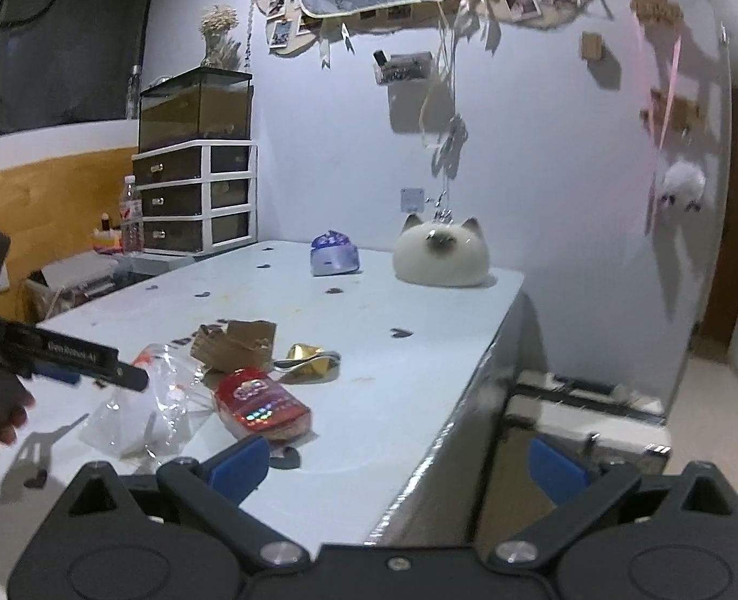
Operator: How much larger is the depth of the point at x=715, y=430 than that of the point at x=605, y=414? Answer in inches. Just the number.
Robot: 25
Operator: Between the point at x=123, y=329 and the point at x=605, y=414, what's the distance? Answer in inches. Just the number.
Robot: 34
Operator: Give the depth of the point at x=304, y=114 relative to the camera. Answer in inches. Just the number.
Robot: 38
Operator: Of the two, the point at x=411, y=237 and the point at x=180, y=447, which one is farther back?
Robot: point at x=411, y=237
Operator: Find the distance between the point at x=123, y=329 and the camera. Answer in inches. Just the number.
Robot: 21
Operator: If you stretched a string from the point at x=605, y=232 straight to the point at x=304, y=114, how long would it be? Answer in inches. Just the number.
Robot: 31
